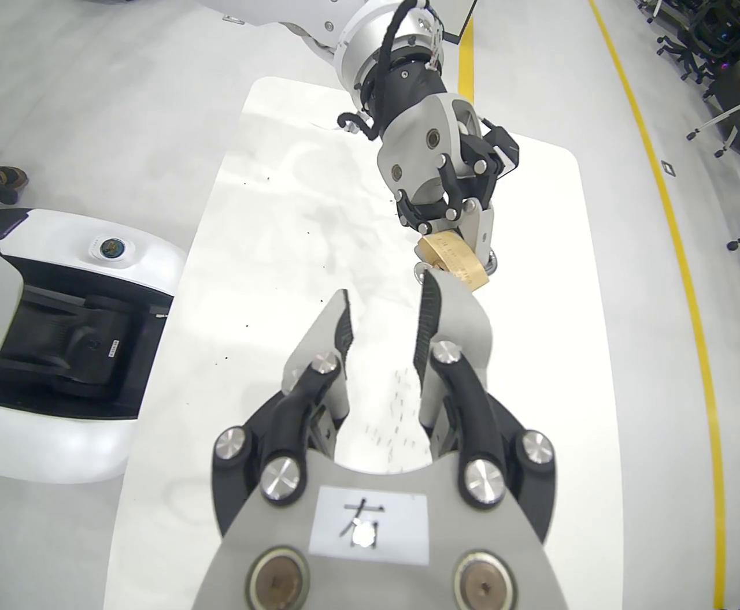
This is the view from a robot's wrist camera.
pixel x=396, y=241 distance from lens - 388 millimetres
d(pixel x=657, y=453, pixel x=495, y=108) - 1974 millimetres
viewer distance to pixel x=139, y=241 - 681 millimetres
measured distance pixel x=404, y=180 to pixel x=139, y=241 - 797 millimetres
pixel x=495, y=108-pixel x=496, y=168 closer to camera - Pixel x=496, y=168
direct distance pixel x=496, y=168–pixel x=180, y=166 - 1468 millimetres
